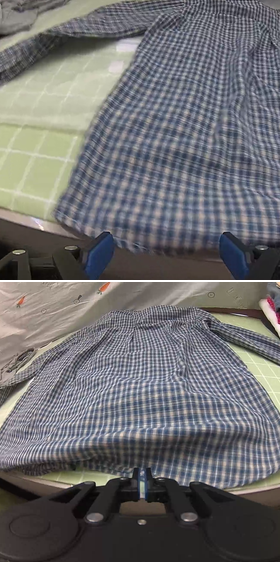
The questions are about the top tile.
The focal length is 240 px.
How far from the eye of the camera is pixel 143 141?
233 mm

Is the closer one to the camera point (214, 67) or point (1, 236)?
point (1, 236)

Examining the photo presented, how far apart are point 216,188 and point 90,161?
11.9cm

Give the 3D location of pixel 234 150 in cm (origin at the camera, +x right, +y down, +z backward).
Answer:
(9.4, 0.9, -22.6)

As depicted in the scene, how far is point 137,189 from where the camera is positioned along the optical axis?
0.20 meters

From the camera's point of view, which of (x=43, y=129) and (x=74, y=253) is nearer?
(x=74, y=253)

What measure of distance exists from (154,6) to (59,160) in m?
0.41

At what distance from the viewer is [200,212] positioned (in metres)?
0.18

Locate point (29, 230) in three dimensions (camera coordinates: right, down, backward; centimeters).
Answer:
(-10.3, 7.7, -18.8)

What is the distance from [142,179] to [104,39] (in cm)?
27.7

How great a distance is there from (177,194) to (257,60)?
294 mm

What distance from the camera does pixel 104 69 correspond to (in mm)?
327

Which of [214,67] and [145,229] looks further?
[214,67]

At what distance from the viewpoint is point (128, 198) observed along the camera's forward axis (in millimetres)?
197

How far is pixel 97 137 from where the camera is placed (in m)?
0.24

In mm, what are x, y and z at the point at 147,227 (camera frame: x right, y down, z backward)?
(5, 66, -173)

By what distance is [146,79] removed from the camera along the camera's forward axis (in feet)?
0.99

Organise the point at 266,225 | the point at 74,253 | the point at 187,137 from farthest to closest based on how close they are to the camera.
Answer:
the point at 187,137 > the point at 266,225 > the point at 74,253

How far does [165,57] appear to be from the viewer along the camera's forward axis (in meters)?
0.34

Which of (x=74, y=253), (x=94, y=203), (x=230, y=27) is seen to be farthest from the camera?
(x=230, y=27)

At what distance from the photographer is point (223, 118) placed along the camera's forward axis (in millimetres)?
250

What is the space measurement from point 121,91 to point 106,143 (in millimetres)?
79

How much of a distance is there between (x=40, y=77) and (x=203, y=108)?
0.753 feet
